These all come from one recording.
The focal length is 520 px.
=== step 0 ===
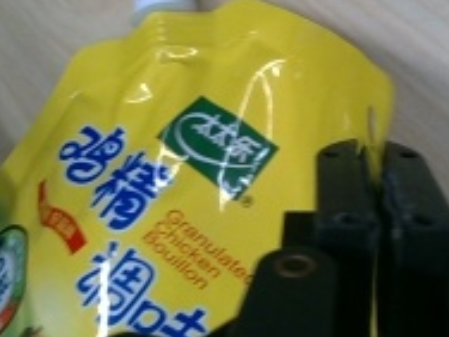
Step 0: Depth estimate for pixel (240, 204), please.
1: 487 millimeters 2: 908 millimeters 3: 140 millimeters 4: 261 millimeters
3

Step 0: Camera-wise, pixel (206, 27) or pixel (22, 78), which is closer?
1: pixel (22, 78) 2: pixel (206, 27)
2

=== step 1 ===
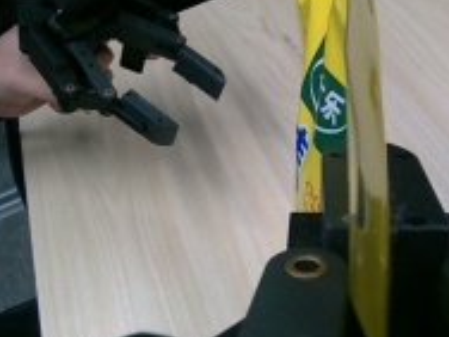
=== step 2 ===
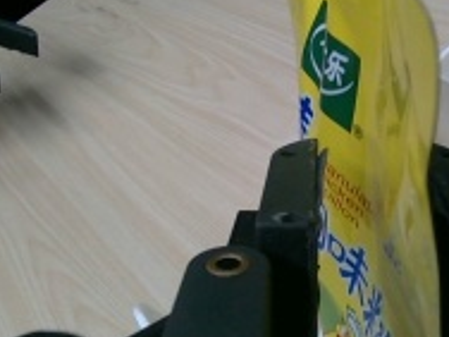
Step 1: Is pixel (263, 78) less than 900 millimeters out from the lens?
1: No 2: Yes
2

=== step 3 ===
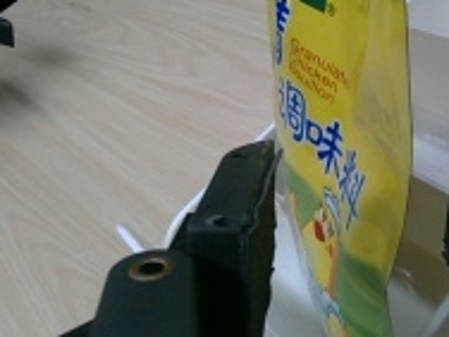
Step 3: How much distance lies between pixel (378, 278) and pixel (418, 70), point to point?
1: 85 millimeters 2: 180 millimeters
2

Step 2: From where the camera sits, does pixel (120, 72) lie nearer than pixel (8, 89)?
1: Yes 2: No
1

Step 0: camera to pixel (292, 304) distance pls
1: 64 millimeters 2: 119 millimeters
1

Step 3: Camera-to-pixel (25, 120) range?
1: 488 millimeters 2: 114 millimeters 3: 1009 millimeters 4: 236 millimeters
1

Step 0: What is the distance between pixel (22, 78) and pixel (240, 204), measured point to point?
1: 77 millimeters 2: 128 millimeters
2

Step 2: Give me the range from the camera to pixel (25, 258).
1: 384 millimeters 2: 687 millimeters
1

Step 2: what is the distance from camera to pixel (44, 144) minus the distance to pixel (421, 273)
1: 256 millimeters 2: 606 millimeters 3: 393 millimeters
3

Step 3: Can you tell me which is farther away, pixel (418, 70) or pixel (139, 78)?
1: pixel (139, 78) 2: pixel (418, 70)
1

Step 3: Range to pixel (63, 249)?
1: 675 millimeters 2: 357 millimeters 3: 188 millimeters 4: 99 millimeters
2

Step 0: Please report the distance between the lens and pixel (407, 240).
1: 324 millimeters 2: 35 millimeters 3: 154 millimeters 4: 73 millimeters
4

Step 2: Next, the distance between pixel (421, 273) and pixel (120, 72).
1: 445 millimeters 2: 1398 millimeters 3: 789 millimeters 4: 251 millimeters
1

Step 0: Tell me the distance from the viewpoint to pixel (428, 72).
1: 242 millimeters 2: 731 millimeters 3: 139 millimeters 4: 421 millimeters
3

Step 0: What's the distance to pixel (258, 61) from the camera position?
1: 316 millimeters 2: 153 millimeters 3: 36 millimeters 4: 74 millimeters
2

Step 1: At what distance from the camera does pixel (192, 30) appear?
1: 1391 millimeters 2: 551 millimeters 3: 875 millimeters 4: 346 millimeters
2

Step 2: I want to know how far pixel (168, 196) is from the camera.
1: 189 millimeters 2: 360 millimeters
2

